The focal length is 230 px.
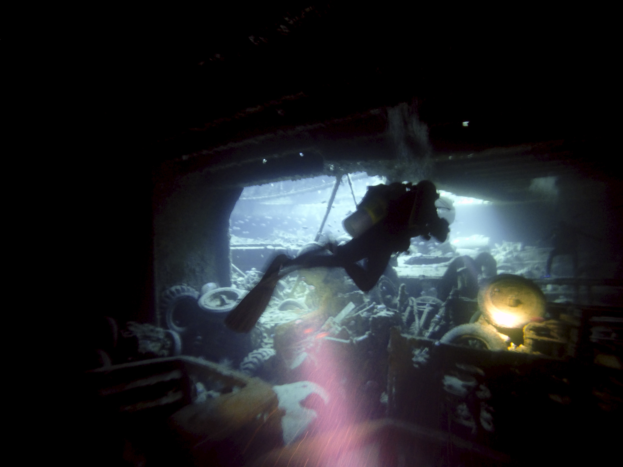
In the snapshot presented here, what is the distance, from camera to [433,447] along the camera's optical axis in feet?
8.06

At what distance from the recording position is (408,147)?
3.80 metres

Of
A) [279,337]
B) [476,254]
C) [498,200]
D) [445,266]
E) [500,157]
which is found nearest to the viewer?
[500,157]

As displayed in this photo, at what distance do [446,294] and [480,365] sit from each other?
5.43m

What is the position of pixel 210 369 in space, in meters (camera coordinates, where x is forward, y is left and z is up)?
(2.74, 1.21, -1.63)

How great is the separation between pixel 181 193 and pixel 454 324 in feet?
22.9

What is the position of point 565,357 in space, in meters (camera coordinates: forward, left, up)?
(2.80, -3.10, -1.52)

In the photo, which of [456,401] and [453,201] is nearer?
[456,401]

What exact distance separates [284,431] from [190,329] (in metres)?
3.46

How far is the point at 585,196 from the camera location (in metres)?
8.16

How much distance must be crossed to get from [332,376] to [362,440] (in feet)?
5.55

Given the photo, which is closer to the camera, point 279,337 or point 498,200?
point 279,337

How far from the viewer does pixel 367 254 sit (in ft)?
10.3

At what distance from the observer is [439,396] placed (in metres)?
2.72

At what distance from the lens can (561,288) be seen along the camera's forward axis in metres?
8.25

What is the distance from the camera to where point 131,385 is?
99.3 inches

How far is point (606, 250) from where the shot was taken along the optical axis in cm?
772

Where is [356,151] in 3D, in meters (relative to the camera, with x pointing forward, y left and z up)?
(3.97, -0.78, 1.42)

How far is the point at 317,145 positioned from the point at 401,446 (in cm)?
416

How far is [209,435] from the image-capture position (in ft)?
5.79

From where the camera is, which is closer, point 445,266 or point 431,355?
point 431,355

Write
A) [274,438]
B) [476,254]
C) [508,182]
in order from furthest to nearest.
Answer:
[476,254], [508,182], [274,438]

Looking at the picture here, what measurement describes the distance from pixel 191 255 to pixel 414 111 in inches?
221
